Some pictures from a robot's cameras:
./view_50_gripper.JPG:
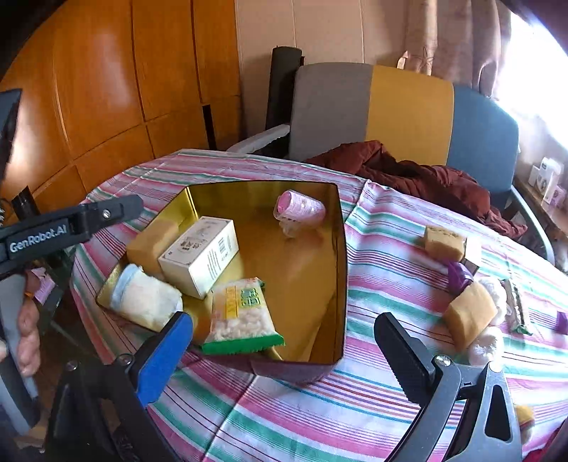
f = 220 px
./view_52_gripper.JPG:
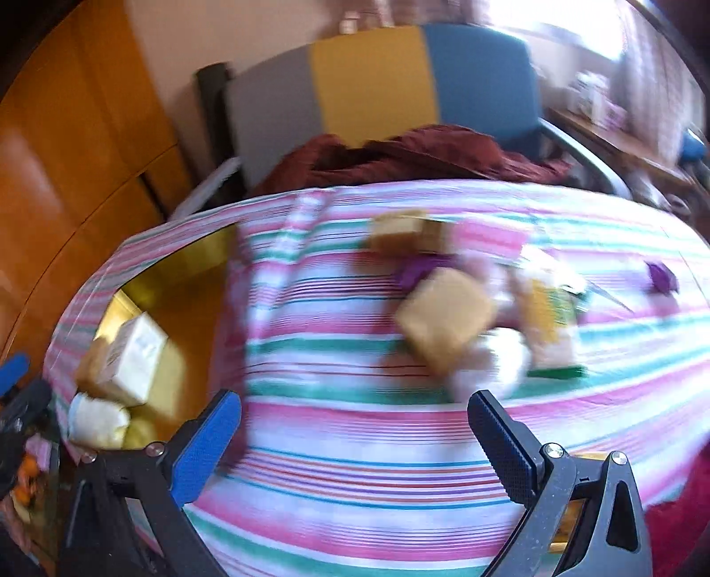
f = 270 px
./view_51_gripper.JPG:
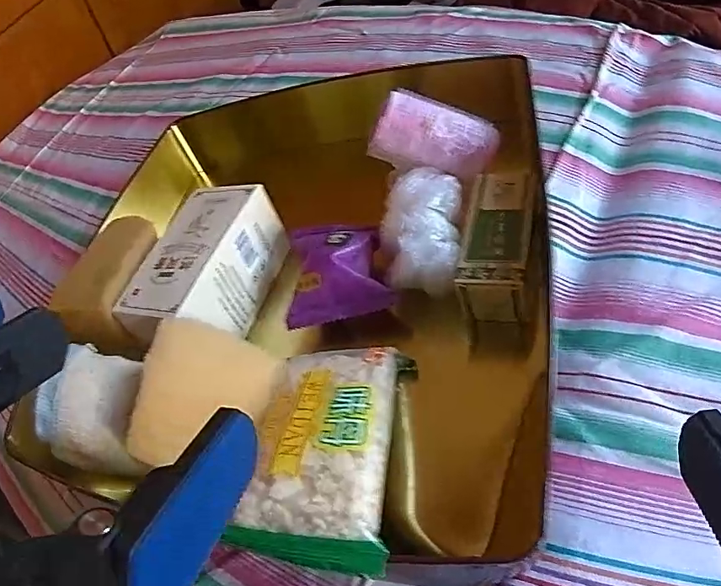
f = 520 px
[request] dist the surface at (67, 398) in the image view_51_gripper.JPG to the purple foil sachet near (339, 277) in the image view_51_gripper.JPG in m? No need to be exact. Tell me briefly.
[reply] Around 0.14 m, point to point.
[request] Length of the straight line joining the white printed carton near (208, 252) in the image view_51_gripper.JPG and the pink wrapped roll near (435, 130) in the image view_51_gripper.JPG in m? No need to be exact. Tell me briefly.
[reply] Somewhere around 0.13 m.
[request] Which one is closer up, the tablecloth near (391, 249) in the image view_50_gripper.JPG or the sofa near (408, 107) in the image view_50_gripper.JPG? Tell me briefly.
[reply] The tablecloth, by the look of it.
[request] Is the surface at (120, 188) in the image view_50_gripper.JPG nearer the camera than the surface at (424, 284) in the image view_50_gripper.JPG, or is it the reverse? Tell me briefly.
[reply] The surface at (424, 284) in the image view_50_gripper.JPG.
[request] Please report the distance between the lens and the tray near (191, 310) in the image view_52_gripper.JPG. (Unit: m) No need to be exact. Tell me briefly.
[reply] The tray near (191, 310) in the image view_52_gripper.JPG sits about 0.31 m away.
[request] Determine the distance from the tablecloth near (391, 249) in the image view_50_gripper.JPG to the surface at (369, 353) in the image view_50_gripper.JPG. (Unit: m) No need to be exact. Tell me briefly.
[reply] About 0.16 m apart.
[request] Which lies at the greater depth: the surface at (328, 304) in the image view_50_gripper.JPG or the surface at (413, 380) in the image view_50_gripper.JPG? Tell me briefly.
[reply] the surface at (328, 304) in the image view_50_gripper.JPG
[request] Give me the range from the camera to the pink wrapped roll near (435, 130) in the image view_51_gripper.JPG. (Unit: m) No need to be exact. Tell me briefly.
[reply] Depth: 0.25 m.
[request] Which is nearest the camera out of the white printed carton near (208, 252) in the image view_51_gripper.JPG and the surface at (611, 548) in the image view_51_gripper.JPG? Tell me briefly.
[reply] It's the surface at (611, 548) in the image view_51_gripper.JPG.
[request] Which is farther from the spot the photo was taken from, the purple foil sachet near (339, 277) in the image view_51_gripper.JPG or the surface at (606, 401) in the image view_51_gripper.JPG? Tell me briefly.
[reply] That would be the purple foil sachet near (339, 277) in the image view_51_gripper.JPG.
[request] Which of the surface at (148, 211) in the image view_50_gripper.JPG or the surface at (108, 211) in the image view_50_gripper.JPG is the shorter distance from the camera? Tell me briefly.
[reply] The closer one is the surface at (108, 211) in the image view_50_gripper.JPG.
